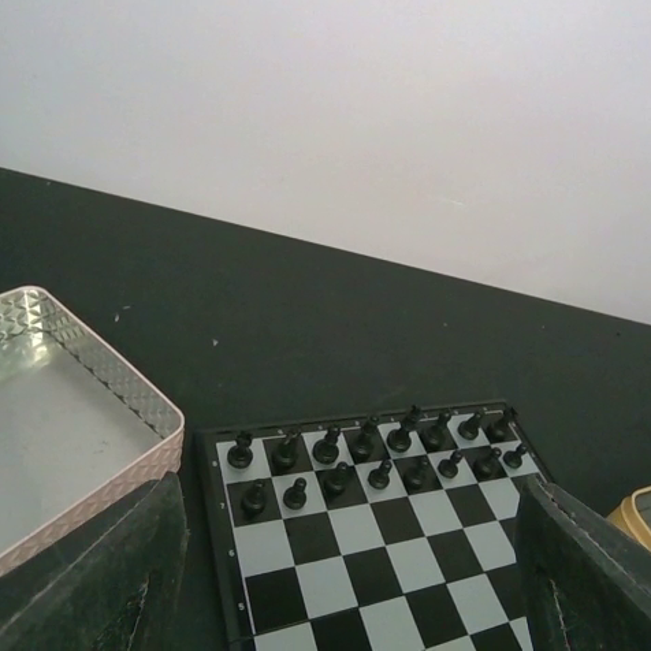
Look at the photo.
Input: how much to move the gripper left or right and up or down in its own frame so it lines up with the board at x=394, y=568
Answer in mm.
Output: 26 to the right; 217 down
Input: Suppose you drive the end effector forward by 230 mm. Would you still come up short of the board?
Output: Nope
